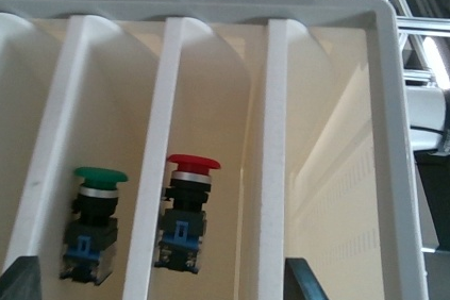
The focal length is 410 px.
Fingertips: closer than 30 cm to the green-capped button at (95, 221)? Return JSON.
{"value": true}

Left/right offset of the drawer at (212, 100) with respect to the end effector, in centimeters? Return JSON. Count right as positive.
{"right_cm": 3.1}

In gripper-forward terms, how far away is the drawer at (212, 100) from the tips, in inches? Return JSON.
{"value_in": 8.2}

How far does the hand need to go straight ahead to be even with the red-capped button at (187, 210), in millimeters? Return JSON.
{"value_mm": 120}

